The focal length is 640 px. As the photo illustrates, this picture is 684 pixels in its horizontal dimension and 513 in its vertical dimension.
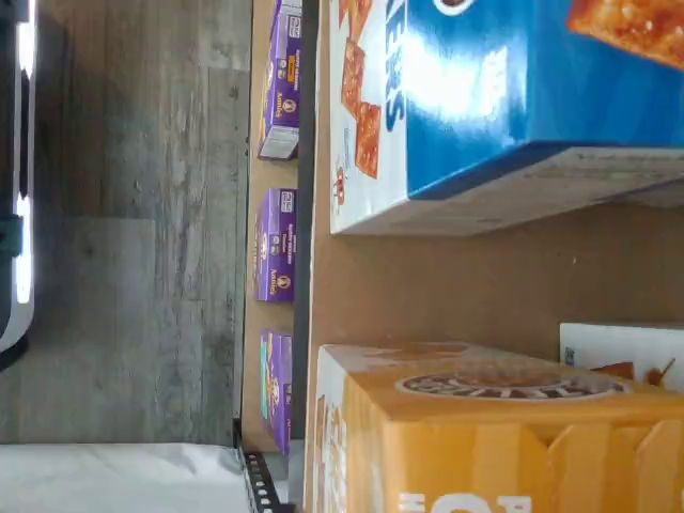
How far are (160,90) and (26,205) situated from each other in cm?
38.0

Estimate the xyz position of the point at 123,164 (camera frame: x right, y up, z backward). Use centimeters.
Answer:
(-35.1, 16.0, -99.8)

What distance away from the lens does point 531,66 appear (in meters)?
0.125

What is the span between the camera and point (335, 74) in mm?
311

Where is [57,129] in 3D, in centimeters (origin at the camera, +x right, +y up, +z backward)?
(-44.4, 20.9, -98.0)

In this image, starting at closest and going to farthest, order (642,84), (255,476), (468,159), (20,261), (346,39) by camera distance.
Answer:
(642,84) → (468,159) → (346,39) → (20,261) → (255,476)

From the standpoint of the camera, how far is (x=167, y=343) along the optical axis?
1.000m

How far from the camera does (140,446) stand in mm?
962

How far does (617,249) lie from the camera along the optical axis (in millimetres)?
364

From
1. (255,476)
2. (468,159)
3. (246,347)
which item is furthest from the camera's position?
(246,347)

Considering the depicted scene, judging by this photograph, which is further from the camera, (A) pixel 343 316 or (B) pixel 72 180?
(B) pixel 72 180

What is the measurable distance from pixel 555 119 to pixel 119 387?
965 millimetres

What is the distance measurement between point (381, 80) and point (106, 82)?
2.919ft

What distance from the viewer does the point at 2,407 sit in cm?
94.6

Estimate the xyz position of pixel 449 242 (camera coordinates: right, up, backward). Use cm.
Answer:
(5.2, 1.4, -34.2)

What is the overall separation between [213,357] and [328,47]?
758mm

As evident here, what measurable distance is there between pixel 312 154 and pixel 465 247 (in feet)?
0.322

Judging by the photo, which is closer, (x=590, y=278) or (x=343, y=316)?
(x=343, y=316)

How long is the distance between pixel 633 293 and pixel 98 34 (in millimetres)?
918

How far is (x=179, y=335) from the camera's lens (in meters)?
1.004

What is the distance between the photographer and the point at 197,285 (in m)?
1.014

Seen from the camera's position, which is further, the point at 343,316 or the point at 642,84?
the point at 343,316

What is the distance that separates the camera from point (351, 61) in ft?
0.900
